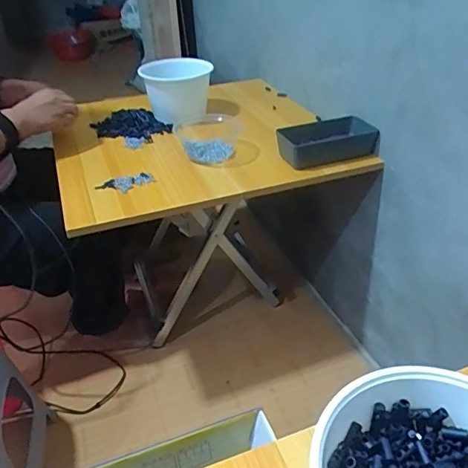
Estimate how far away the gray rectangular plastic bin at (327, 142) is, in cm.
90.3
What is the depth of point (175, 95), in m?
1.027
